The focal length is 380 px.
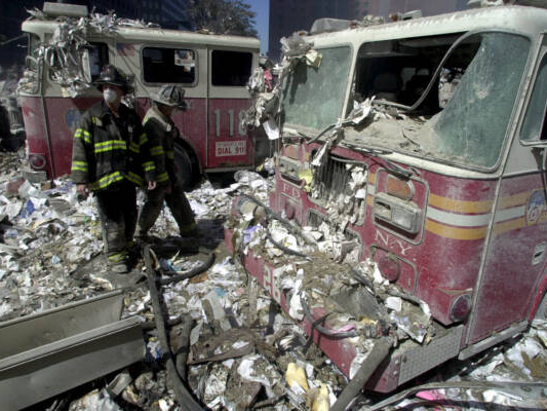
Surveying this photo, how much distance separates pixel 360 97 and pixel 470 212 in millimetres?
1872

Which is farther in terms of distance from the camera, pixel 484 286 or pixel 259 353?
pixel 259 353

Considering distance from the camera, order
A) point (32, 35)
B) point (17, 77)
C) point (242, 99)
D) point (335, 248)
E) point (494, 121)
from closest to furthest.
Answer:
point (494, 121), point (335, 248), point (32, 35), point (242, 99), point (17, 77)

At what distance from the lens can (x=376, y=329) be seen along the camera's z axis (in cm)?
223

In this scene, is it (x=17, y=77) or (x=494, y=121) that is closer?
(x=494, y=121)

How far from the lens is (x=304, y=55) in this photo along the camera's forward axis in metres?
3.47

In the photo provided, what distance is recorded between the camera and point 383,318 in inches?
92.2

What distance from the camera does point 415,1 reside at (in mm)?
8851

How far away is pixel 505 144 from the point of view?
2.04m

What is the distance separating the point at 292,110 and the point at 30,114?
4502mm

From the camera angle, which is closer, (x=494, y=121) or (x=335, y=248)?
(x=494, y=121)

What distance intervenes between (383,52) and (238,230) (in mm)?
2048

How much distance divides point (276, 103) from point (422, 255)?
90.9 inches

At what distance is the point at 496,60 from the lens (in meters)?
2.04

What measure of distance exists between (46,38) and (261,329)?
528cm

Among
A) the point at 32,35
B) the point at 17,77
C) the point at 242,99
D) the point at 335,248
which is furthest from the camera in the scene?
the point at 17,77

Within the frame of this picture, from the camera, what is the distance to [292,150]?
11.9ft

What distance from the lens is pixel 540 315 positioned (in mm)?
2993

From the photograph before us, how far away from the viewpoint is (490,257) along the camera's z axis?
7.51 ft

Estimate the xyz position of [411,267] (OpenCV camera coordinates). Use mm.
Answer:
(896, 404, 2464)

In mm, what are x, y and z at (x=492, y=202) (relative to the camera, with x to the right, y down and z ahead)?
(1231, -15, 2125)

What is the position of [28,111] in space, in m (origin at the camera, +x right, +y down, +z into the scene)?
(-3.77, -1.44, 5.88)

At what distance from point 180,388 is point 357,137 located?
2151 millimetres
